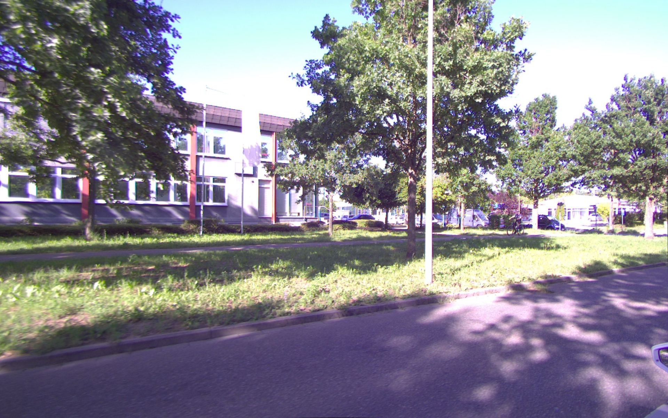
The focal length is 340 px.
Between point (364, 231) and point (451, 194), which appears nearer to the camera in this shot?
point (364, 231)

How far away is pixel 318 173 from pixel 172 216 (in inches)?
426

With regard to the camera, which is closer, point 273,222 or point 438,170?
point 438,170

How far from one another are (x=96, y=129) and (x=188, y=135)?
1.70 m

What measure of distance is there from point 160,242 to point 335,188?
35.1 ft

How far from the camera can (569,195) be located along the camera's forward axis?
76828 millimetres

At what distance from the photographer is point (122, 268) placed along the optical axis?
27.4 feet

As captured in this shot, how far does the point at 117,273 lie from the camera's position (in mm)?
7622

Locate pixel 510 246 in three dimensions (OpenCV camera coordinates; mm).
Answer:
(7136, 1369, 14074)

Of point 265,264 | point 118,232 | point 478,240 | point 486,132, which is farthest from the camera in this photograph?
point 118,232

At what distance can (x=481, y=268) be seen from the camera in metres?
8.74

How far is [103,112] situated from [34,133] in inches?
480

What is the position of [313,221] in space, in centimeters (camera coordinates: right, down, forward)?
(-182, 75, 2674)

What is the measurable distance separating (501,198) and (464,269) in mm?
51140

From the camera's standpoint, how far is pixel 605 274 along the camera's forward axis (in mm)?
9242

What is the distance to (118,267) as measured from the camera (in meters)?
8.74

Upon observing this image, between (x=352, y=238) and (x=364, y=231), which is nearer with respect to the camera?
(x=352, y=238)

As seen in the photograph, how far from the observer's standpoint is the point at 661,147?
2145cm

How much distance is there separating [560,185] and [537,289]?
100ft

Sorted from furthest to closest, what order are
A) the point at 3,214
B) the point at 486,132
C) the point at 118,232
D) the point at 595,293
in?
the point at 3,214, the point at 118,232, the point at 486,132, the point at 595,293

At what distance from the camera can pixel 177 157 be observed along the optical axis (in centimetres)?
605

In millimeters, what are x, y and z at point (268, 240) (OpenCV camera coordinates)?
(-3178, 1307, 15957)

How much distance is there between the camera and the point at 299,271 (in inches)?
329
